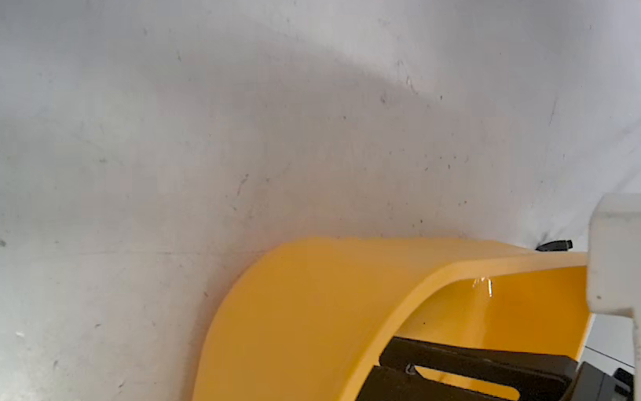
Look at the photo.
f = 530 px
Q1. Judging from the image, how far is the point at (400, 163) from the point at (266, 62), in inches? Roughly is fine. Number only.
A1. 3

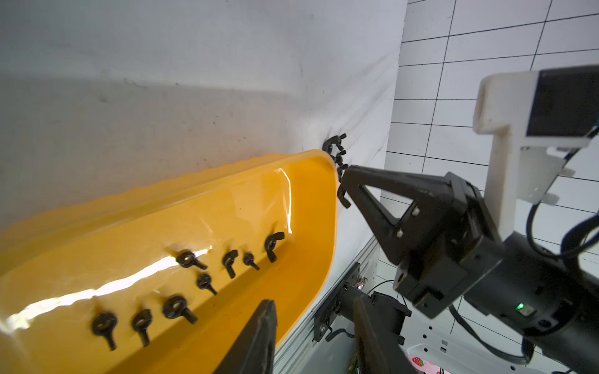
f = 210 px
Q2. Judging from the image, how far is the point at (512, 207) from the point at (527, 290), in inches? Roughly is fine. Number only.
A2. 2

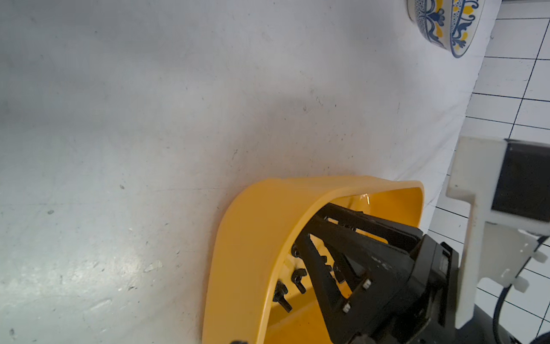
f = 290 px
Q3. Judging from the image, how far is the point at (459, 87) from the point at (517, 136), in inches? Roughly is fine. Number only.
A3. 8

